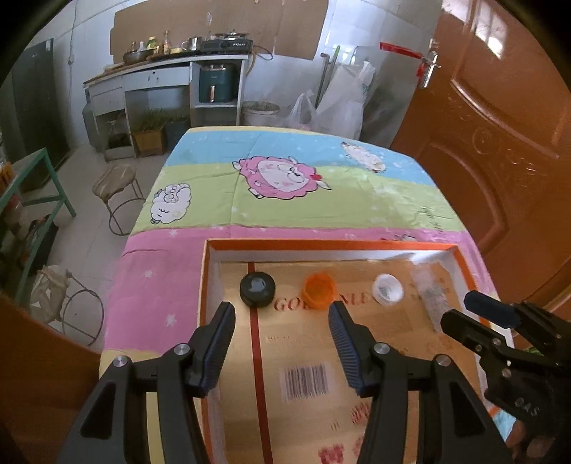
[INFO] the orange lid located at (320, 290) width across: 2.9 cm.
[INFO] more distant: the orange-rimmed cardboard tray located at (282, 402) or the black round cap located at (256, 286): The black round cap.
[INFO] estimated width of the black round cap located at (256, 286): 2.9 cm.
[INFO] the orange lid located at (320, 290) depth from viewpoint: 18.4 cm.
